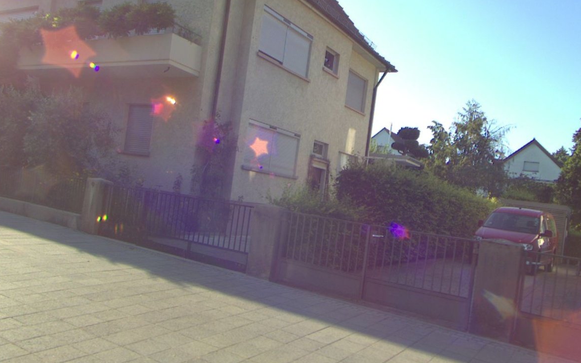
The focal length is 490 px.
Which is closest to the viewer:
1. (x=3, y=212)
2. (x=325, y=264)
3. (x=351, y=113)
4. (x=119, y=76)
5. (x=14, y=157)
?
(x=325, y=264)

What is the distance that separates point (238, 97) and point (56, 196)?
16.9ft

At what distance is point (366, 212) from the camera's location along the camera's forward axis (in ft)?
30.8

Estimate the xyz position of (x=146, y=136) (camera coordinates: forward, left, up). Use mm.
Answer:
(13908, 4009, 1195)

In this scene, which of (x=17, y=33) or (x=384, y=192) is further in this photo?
(x=17, y=33)

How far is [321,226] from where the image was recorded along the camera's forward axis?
800 cm

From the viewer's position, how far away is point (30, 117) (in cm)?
1134

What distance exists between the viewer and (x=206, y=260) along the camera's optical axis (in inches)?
328

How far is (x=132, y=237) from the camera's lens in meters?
9.48

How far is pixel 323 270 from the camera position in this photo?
7048 millimetres

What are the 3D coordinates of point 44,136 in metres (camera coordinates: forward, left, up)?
(11.73, 5.75, 1.00)

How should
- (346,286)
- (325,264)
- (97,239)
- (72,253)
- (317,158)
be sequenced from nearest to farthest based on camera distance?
(346,286) < (72,253) < (325,264) < (97,239) < (317,158)

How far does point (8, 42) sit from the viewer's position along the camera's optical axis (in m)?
15.6

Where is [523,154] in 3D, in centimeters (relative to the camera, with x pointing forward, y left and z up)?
(6181, -2980, 335)

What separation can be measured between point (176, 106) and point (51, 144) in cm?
321

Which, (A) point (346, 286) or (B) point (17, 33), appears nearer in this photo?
(A) point (346, 286)

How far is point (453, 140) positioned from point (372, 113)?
27.3 meters

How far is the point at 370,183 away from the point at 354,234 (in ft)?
4.14

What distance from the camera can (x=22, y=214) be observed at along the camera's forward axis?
11362 millimetres

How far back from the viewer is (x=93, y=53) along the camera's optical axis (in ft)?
44.6

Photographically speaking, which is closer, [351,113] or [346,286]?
[346,286]

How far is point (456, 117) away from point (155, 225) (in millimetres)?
40173

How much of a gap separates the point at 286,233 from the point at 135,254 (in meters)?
2.68
